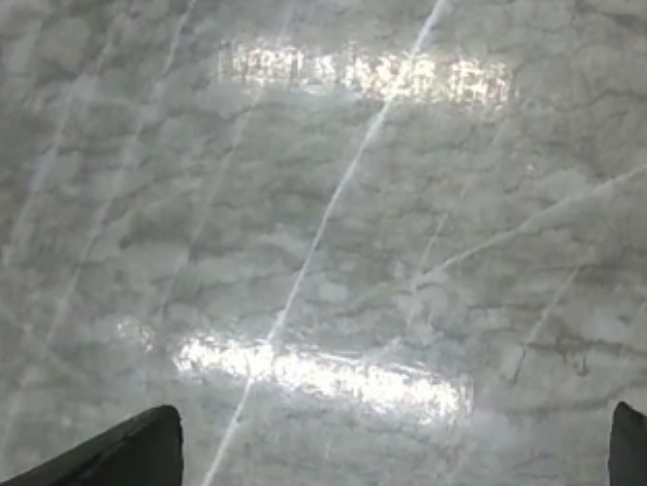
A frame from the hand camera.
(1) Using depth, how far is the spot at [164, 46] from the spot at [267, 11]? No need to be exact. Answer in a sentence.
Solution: From the spot at [164, 46] to the spot at [267, 11] it is 39 millimeters.
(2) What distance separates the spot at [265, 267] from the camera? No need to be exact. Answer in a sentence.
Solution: Measured from the camera, the spot at [265, 267] is 272 millimeters away.
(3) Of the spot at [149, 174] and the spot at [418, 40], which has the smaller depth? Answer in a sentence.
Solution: Looking at the spot at [149, 174] and the spot at [418, 40], what sits nearer the lens is the spot at [418, 40].
